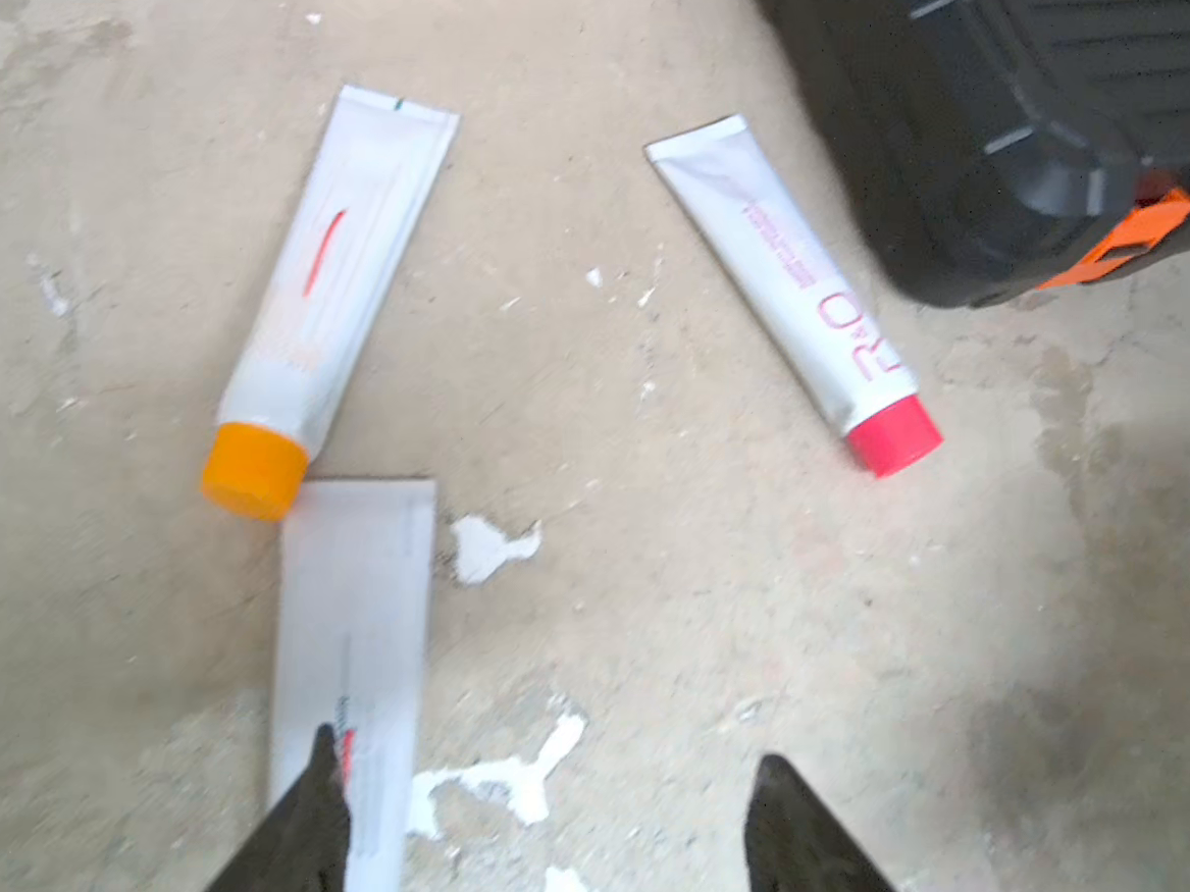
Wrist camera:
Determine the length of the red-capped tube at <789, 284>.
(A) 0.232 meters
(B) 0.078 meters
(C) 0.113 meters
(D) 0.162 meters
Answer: (D) 0.162 meters
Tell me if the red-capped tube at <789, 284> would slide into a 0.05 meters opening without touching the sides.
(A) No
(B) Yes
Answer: (B) Yes
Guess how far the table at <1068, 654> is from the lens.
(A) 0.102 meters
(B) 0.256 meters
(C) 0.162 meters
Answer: (B) 0.256 meters
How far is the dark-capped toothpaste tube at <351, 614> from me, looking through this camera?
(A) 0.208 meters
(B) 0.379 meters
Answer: (A) 0.208 meters
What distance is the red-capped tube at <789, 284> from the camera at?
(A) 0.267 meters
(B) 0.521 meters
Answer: (A) 0.267 meters
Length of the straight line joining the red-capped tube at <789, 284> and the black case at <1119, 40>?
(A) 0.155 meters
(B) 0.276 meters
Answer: (A) 0.155 meters
